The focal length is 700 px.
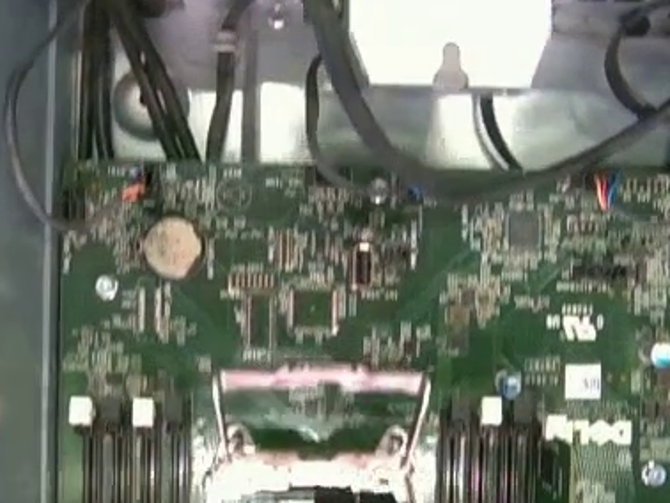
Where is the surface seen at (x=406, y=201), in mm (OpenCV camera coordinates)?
(26, -18, 252)

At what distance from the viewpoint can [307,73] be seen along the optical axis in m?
0.26

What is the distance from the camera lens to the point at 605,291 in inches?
10.05

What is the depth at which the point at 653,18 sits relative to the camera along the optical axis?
0.27 m

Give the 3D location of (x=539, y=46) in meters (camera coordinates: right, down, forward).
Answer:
(0.049, -0.049, 0.169)

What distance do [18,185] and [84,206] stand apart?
0.04m

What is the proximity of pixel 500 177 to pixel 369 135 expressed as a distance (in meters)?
0.08

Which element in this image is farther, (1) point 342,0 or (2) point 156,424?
(2) point 156,424

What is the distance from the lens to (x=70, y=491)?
24.5 cm

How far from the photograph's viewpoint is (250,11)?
26.1 cm

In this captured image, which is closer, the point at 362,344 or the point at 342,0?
the point at 342,0

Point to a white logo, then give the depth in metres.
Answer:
(599, 431), 0.255 metres

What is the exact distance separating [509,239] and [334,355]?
75 millimetres

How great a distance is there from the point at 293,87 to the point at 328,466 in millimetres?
138

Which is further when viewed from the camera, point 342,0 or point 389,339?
point 389,339

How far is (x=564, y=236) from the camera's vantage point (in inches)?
10.03

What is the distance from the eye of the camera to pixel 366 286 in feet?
0.82

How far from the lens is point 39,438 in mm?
236
